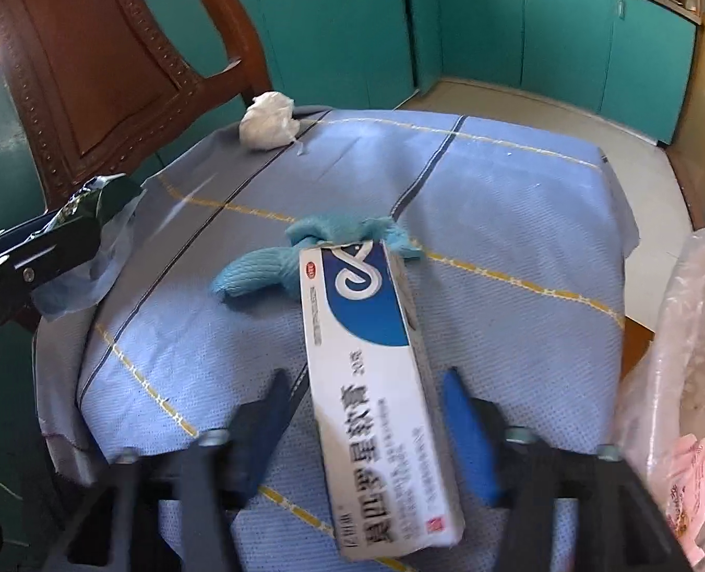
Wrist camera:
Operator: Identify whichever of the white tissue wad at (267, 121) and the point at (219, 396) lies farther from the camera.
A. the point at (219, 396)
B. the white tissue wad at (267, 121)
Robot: B. the white tissue wad at (267, 121)
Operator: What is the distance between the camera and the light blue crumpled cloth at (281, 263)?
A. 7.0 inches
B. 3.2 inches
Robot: A. 7.0 inches
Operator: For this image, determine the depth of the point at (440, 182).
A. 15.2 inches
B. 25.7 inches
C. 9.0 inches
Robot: C. 9.0 inches
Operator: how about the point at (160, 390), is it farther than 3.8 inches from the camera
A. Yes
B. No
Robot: A. Yes
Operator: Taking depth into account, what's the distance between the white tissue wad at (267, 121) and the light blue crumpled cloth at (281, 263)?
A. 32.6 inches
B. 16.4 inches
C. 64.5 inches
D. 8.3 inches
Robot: D. 8.3 inches
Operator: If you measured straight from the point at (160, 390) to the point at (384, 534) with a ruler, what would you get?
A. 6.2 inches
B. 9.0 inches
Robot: A. 6.2 inches
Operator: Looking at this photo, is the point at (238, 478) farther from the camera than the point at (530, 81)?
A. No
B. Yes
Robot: A. No
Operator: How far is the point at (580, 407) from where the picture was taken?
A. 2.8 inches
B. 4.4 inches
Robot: B. 4.4 inches
